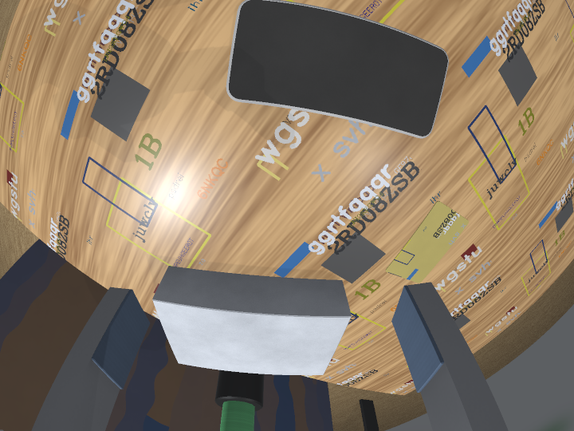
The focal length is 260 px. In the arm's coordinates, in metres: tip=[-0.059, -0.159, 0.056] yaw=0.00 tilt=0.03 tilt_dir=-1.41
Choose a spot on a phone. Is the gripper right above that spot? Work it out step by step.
Phone: at (335, 66)
Going straight down, the gripper lands at: (272, 188)
Offset right in the picture: about 0.044 m
Offset up in the picture: about 0.087 m
Picture right, in the arm's axes = (cos(yaw), sin(yaw)) = (cos(0.00), sin(0.00)) = (1.000, 0.000)
Picture up, in the arm's axes = (-sin(yaw), cos(yaw)) = (0.000, 1.000)
Move = offset right * picture right + offset up * picture up = 0.044 * (1.000, 0.000) + 0.087 * (0.000, 1.000) = (0.044, 0.087) m
Goal = tip + move = (-0.059, -0.159) + (0.044, 0.087) = (-0.015, -0.072) m
Length of the move = sqrt(0.044^2 + 0.087^2) = 0.097 m
Lined up (within 0.02 m)? 0.097 >= 0.02, so no
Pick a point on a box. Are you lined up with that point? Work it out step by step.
Box: at (252, 321)
Going straight down, the gripper lands at: (272, 188)
Offset right in the picture: about -0.021 m
Offset up in the picture: about -0.096 m
Picture right, in the arm's axes = (cos(yaw), sin(yaw)) = (cos(0.00), sin(0.00)) = (1.000, 0.000)
Picture up, in the arm's axes = (-sin(yaw), cos(yaw)) = (0.000, 1.000)
Move = offset right * picture right + offset up * picture up = -0.021 * (1.000, 0.000) + (-0.096) * (0.000, 1.000) = (-0.021, -0.096) m
Goal = tip + move = (-0.059, -0.159) + (-0.021, -0.096) = (-0.080, -0.255) m
Length of the move = sqrt((-0.021)^2 + (-0.096)^2) = 0.098 m
Lined up (within 0.02 m)? 0.098 >= 0.02, so no
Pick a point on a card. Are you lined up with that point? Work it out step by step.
Card: at (428, 243)
Going straight down, the gripper lands at: (272, 188)
Offset right in the picture: about 0.146 m
Offset up in the picture: about -0.060 m
Picture right, in the arm's axes = (cos(yaw), sin(yaw)) = (cos(0.00), sin(0.00)) = (1.000, 0.000)
Picture up, in the arm's axes = (-sin(yaw), cos(yaw)) = (0.000, 1.000)
Move = offset right * picture right + offset up * picture up = 0.146 * (1.000, 0.000) + (-0.060) * (0.000, 1.000) = (0.146, -0.060) m
Goal = tip + move = (-0.059, -0.159) + (0.146, -0.060) = (0.087, -0.219) m
Length of the move = sqrt(0.146^2 + (-0.060)^2) = 0.158 m
Lined up (within 0.02 m)? 0.158 >= 0.02, so no
